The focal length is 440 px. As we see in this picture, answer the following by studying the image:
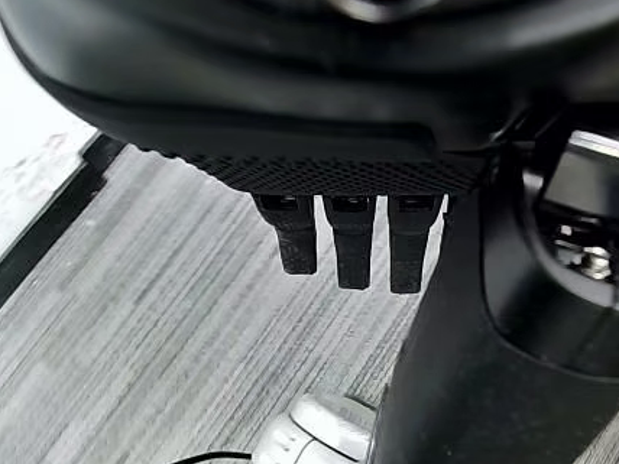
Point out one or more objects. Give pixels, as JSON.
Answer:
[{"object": "carpeted floor", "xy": [86, 346]}]

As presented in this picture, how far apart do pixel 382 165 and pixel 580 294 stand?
36 mm

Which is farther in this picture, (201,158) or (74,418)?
(74,418)

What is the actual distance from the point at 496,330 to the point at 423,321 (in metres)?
0.021

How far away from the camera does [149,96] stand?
0.061 metres

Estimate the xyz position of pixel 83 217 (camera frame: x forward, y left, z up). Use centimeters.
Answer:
(76.7, 35.0, 1.8)

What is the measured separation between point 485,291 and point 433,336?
1.7cm

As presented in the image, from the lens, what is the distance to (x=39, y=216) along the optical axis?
75.8 cm

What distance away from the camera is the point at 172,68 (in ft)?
0.185

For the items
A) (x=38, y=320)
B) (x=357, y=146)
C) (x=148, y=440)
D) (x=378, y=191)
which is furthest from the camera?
(x=38, y=320)

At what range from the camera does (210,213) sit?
0.718 m

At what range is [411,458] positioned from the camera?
8.4cm

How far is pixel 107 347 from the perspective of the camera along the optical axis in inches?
26.73

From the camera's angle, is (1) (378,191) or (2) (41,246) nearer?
(1) (378,191)

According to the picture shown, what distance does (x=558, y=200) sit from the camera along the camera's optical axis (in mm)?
56

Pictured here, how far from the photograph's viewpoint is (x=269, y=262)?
2.189 ft

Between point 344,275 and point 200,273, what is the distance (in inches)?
21.40

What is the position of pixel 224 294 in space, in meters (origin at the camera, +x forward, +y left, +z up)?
(0.666, 0.122, -0.093)
